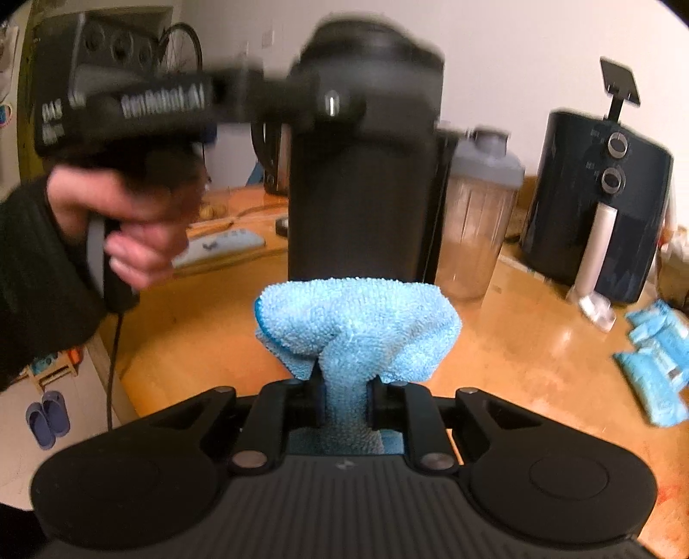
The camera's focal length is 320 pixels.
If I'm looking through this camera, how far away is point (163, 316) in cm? 30.2 cm from the camera.
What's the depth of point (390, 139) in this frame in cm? Maybe 11.2 cm.
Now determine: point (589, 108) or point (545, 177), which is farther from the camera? Point (589, 108) is more distant.
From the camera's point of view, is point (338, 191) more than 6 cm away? yes
